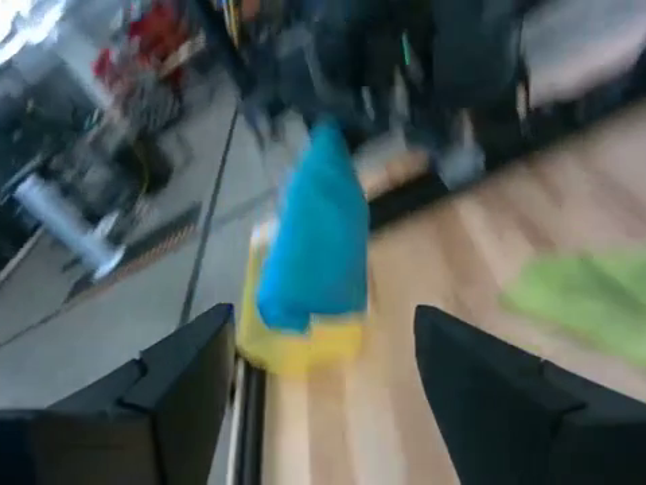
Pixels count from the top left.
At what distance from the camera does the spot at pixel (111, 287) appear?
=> roughly 312.7 cm
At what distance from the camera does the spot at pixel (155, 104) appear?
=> roughly 469.2 cm
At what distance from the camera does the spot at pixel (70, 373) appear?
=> roughly 251.6 cm
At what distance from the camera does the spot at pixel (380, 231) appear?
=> roughly 59.1 cm
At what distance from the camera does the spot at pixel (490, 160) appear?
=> roughly 55.3 cm
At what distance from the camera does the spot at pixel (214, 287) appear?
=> roughly 238.1 cm
